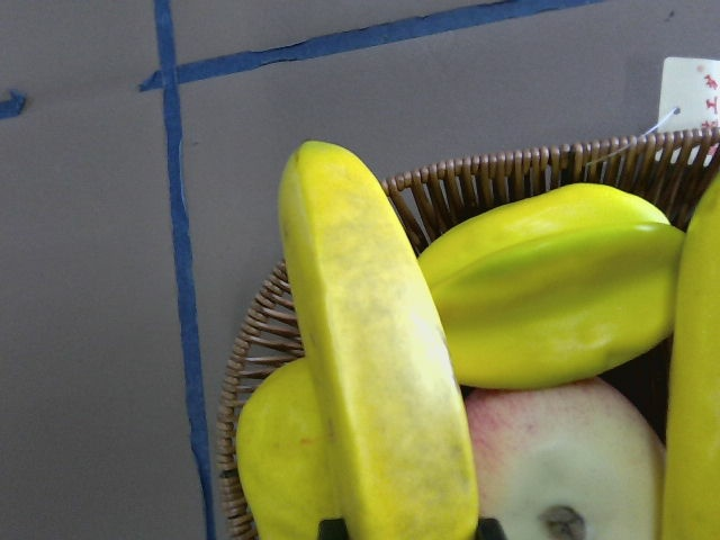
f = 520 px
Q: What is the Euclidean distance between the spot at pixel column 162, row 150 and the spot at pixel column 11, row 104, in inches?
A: 3.8 in
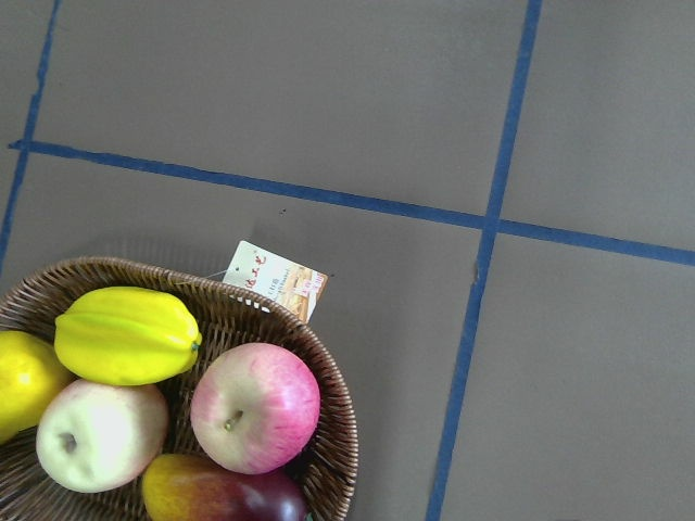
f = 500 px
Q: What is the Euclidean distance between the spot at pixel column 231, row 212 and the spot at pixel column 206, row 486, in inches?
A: 7.9 in
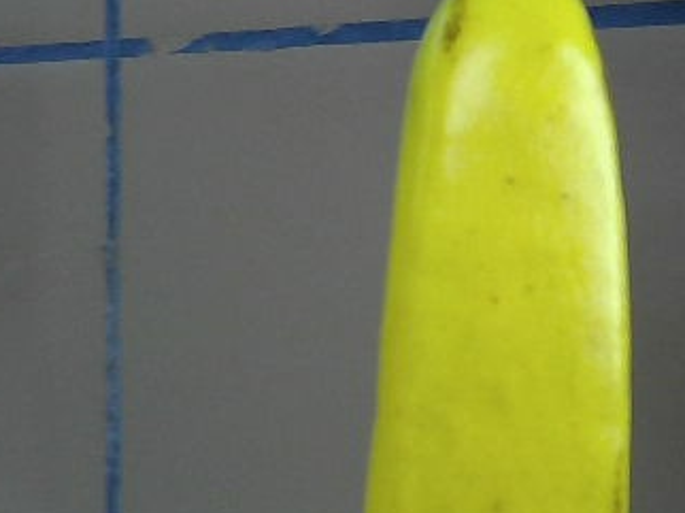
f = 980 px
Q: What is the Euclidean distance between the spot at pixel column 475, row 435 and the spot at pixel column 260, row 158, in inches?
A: 15.3 in
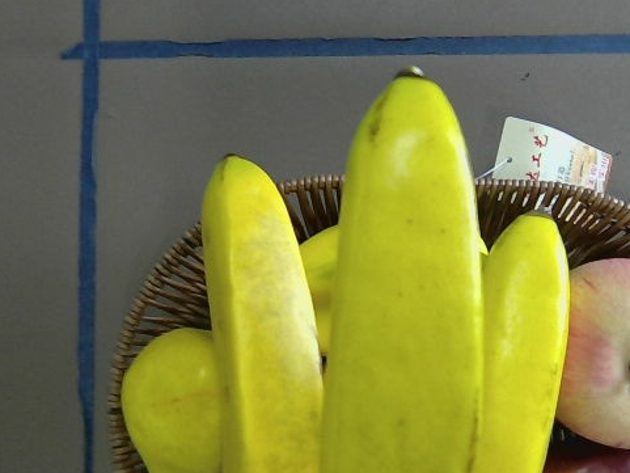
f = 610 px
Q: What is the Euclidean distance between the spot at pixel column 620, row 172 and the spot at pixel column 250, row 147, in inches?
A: 8.0 in
